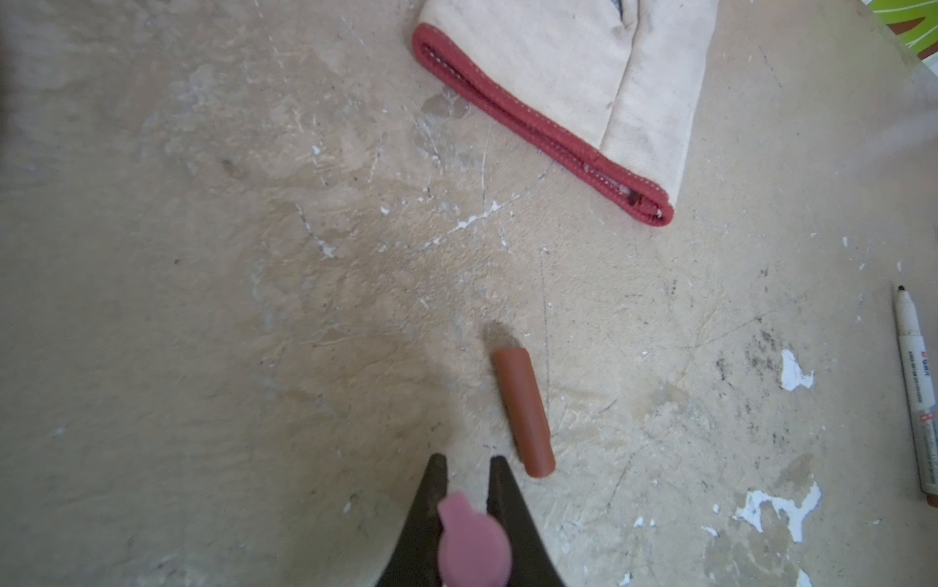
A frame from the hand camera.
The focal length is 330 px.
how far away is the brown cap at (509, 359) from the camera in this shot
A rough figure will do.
11 centimetres
